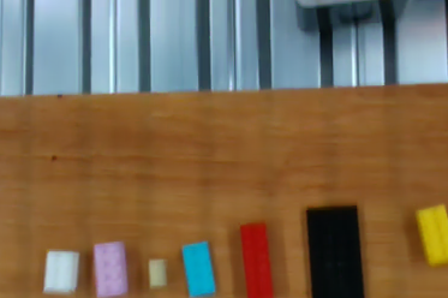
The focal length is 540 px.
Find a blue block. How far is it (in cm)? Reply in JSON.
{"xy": [198, 267], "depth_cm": 34.4}
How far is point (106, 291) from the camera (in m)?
0.340
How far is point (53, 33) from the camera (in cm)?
37.0
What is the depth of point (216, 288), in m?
0.347
